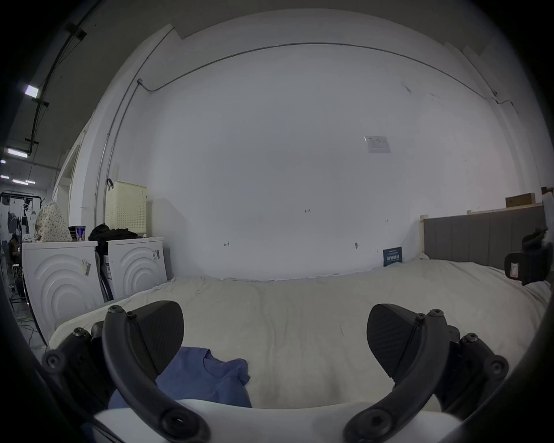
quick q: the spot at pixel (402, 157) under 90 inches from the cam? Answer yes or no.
Yes.
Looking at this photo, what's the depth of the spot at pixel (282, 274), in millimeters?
About 1168 millimeters.
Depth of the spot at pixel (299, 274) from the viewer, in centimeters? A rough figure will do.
About 115 centimeters.
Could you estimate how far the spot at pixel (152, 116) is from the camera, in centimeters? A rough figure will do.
About 148 centimeters.
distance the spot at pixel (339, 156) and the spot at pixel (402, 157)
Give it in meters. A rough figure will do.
About 0.60 meters.
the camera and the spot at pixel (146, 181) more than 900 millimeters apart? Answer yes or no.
Yes.
